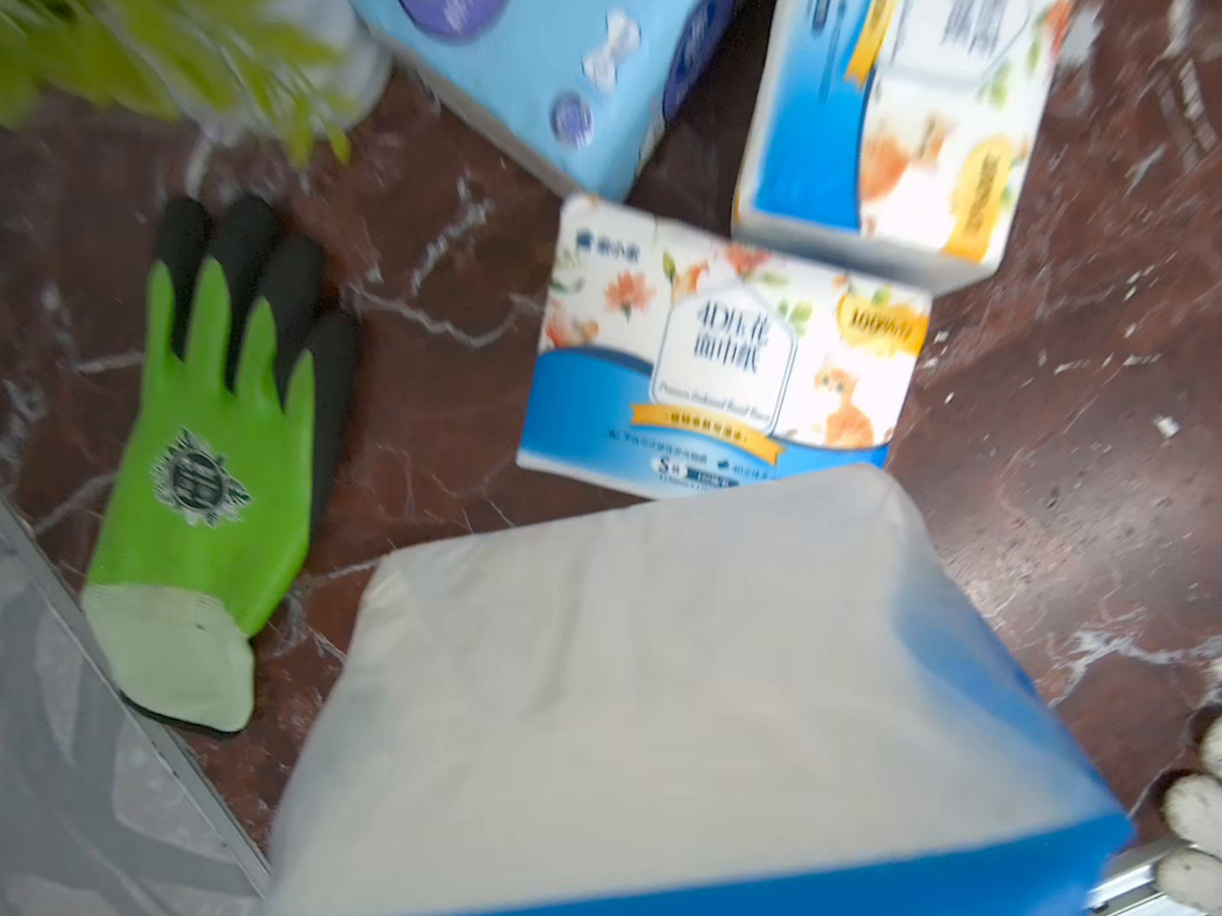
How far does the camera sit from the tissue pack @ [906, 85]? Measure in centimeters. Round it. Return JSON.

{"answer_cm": 18}

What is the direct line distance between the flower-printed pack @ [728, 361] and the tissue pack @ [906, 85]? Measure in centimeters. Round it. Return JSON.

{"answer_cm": 10}

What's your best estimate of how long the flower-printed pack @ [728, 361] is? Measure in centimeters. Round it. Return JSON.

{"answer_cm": 13}

